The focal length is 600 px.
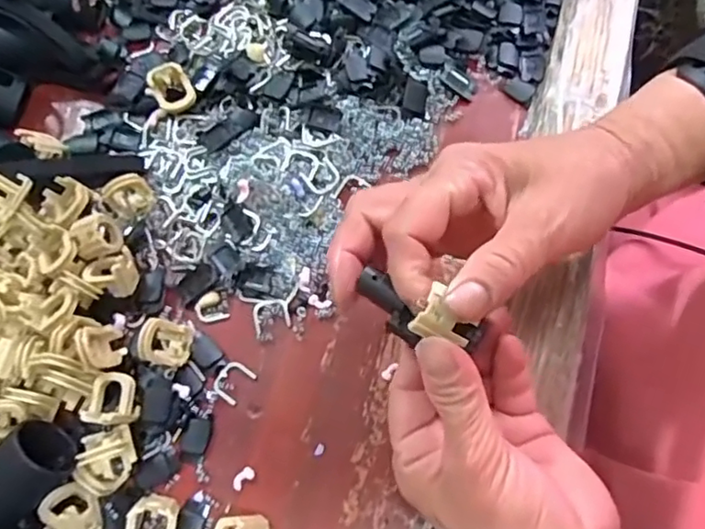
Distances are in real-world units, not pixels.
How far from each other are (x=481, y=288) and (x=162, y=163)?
22.1 centimetres

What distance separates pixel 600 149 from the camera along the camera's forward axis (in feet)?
0.75

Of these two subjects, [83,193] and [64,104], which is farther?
[64,104]

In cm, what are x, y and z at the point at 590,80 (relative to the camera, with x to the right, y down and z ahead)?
(13.5, -10.4, 33.2)

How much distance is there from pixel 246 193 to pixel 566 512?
221mm

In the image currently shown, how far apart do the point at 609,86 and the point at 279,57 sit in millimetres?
191

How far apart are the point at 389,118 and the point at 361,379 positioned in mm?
149

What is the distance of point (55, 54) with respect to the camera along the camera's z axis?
0.35 meters

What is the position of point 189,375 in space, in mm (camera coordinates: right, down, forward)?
(-82, 56, 310)

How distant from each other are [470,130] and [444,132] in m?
0.01

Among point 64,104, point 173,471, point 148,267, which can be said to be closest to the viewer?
point 173,471

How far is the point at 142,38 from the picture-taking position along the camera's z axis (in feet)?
1.25

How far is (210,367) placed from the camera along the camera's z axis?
1.027 ft

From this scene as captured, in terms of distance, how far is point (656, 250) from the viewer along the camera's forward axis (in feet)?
1.27

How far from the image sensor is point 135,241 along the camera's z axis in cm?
33.6

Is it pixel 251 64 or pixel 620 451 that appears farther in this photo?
pixel 251 64

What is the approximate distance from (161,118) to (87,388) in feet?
0.51

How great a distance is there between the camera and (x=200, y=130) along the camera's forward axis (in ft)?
1.17

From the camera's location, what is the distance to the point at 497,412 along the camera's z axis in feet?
0.81

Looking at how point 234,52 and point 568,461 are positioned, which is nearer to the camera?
point 568,461

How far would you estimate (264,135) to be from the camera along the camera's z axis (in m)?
0.35

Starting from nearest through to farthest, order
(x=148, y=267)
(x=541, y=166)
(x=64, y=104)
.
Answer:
(x=541, y=166) < (x=148, y=267) < (x=64, y=104)

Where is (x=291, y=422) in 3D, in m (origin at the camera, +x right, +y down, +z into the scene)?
(-0.030, 0.079, 0.302)
